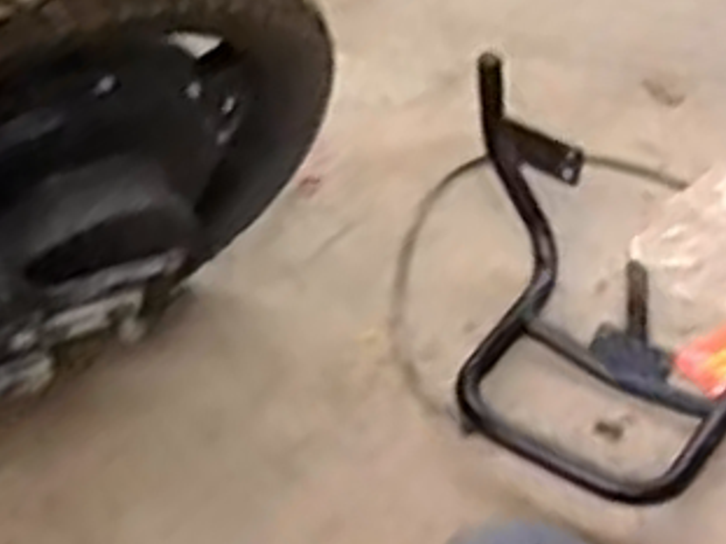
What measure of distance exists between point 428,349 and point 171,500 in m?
0.212

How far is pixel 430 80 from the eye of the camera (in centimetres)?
119.2

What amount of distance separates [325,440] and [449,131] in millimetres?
311

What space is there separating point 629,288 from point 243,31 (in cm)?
36.8

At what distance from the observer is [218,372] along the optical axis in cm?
98.1

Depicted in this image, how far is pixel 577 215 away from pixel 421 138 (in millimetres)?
150

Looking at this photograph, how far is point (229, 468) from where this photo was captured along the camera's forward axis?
92.5 cm

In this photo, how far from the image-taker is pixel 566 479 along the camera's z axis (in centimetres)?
91.9

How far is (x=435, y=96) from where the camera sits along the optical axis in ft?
3.862

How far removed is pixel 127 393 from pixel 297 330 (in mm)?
126

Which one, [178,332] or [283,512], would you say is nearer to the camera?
[283,512]

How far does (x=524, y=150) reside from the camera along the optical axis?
3.221ft

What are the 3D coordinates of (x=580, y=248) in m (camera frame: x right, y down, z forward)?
(0.162, -0.018, 1.051)

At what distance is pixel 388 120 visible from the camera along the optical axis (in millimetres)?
1165

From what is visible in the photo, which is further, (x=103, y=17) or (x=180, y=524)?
(x=180, y=524)

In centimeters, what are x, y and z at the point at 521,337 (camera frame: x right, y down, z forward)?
(11.0, 4.5, 97.5)

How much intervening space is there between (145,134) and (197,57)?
2.19 inches

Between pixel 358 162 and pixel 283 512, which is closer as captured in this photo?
pixel 283 512

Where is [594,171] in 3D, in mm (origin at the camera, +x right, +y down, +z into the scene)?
(181, -79, 1100)

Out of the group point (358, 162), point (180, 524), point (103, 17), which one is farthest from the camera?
point (358, 162)

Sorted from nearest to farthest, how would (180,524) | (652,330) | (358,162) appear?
1. (180,524)
2. (652,330)
3. (358,162)

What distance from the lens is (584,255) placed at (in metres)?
1.047

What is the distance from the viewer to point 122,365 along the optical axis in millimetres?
980
